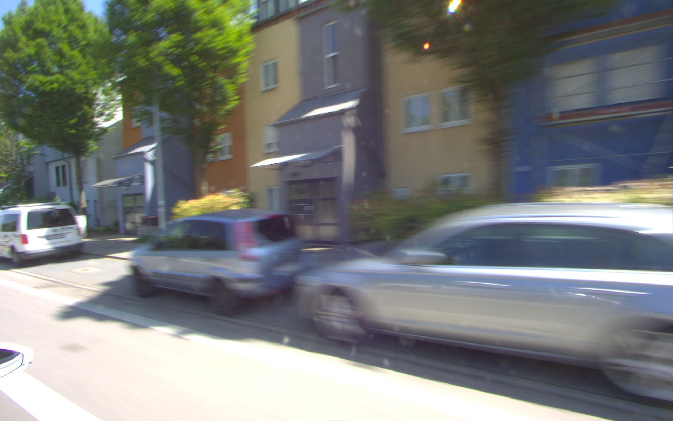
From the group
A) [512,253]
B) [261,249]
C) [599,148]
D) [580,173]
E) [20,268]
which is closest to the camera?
[512,253]

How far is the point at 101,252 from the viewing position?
38.9ft

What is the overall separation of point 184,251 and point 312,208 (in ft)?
19.5

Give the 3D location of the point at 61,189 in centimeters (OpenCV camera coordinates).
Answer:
(-2118, -203, 2649)

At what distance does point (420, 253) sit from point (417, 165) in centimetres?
895

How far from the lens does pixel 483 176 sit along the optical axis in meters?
10.8

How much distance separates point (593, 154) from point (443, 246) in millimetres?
7751

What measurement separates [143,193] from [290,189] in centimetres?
925

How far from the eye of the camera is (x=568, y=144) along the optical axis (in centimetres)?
955

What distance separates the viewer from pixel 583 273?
114 inches

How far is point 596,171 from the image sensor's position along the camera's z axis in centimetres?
925

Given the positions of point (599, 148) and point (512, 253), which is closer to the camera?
point (512, 253)

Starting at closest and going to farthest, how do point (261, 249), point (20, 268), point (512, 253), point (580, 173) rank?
1. point (512, 253)
2. point (261, 249)
3. point (580, 173)
4. point (20, 268)

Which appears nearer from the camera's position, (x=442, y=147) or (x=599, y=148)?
(x=599, y=148)

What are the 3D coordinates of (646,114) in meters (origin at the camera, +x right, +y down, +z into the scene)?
(7.66, -2.44, 8.51)

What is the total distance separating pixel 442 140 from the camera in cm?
1140

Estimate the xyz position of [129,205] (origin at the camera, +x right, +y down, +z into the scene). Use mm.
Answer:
(-10961, -587, 18145)

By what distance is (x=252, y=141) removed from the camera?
16166 millimetres

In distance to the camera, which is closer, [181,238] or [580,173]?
[181,238]

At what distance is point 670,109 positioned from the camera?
7740 millimetres

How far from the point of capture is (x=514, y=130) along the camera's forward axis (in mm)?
10251

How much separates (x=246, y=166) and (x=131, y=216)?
264 inches

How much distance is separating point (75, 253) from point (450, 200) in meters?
12.6
